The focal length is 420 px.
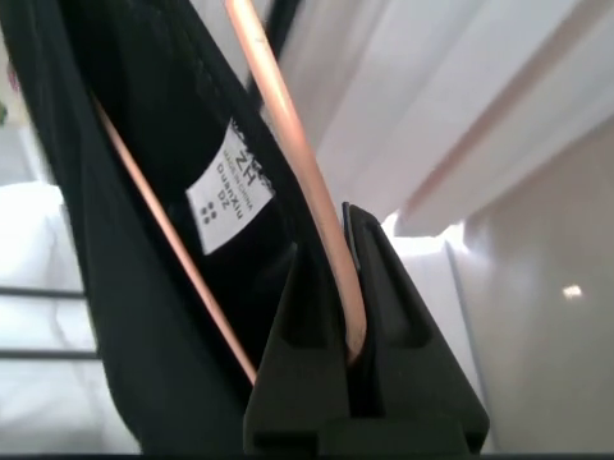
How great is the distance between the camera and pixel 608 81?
79.6 cm

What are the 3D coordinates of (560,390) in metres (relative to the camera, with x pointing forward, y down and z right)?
(1.059, 0.414, 0.653)

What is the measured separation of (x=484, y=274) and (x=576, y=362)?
1.155 feet

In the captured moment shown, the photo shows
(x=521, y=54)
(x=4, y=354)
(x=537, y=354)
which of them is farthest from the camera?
(x=537, y=354)

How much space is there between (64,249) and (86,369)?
0.315 m

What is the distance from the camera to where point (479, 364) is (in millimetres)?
1276

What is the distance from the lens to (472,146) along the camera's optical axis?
3.133 feet

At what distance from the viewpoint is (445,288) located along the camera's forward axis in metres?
1.359

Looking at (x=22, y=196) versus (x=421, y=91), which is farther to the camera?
(x=22, y=196)

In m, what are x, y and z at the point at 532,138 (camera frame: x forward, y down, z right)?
(0.936, -0.207, 0.511)

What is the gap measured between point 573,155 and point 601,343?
473mm

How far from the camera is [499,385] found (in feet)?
3.972

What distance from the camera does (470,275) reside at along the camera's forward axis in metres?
1.347

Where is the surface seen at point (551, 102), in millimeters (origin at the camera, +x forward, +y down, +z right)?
(842, -260, 500)

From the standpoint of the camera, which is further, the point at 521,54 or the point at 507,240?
the point at 507,240

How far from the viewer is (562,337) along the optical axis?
1075mm

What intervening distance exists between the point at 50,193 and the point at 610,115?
4.501 ft

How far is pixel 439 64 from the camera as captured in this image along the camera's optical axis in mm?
764

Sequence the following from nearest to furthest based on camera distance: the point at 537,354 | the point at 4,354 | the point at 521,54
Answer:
the point at 521,54, the point at 4,354, the point at 537,354

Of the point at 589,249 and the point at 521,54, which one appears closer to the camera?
the point at 521,54

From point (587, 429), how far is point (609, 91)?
2.579 feet

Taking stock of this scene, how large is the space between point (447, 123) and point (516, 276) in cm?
57.2

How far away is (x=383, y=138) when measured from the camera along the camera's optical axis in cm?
94.0
